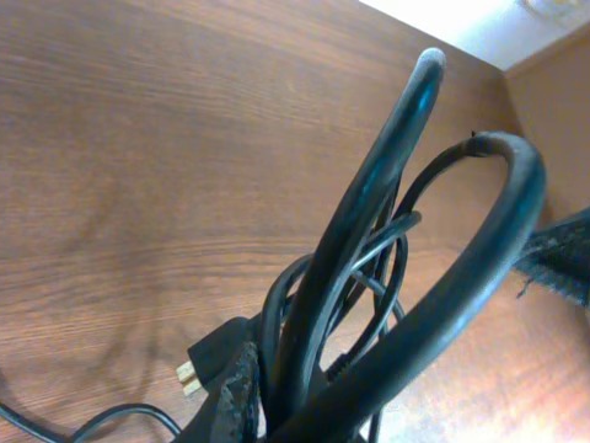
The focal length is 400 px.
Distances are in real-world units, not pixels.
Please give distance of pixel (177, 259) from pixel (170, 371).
approx. 8.7 cm
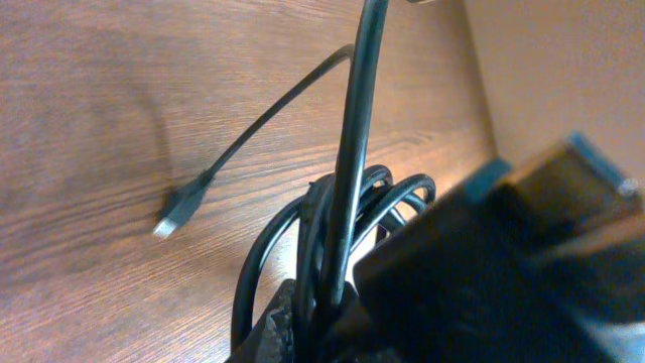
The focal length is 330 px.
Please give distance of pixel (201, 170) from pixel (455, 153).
approx. 49.6 cm
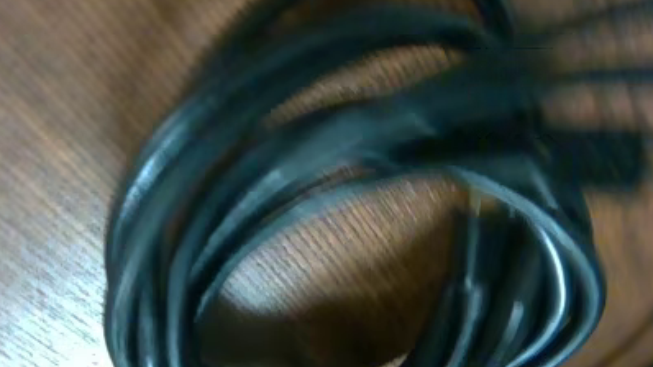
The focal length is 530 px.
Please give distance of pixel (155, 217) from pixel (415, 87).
approx. 6.2 cm
